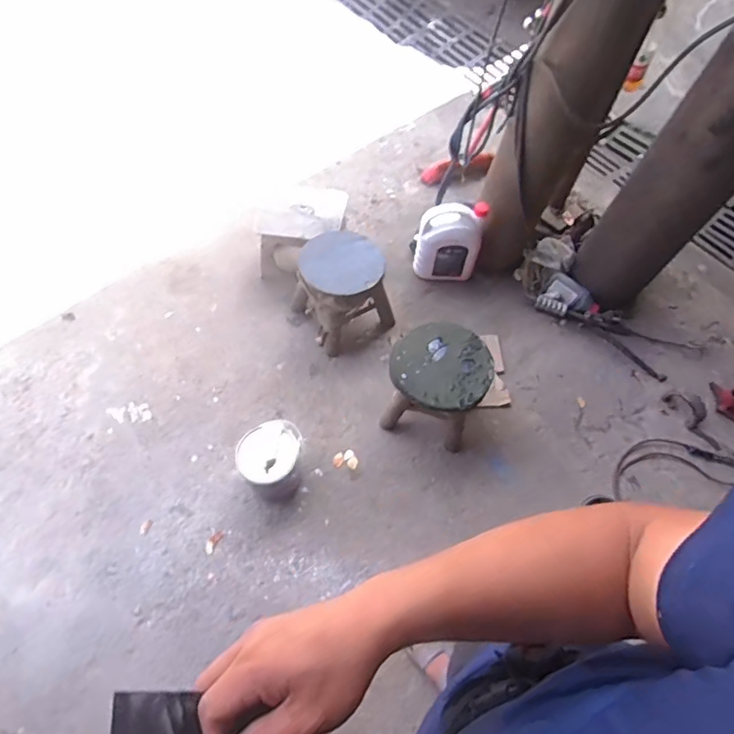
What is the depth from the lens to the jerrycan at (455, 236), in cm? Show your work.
Edges: (450, 202), (450, 281)
Actual size across the line of sight ~ 26.8 cm
Size in pixels = 281 - 202 = 79 px
Focal length ~ 510 px
Depth = focal length * actual size / size in pixels = 510 * 26.8 / 79 = 173.0 cm
